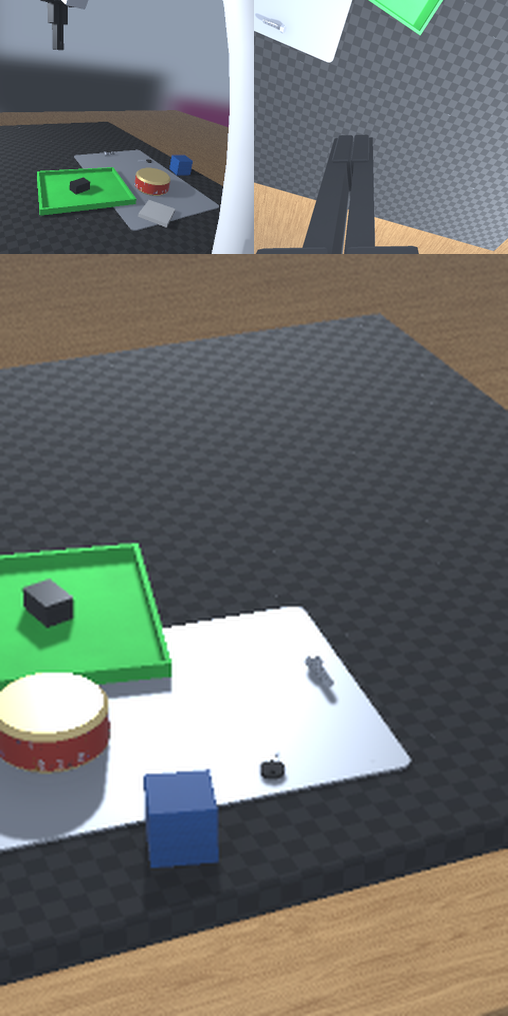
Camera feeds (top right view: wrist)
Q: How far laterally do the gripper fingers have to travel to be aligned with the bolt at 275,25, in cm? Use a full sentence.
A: The arm's lateral step to align the jaws with the bolt at 275,25 is 15.1cm left.
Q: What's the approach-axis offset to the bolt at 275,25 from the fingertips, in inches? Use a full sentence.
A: In the gripper's forward direction, the gap from the tips to the bolt at 275,25 measures 11.8in.
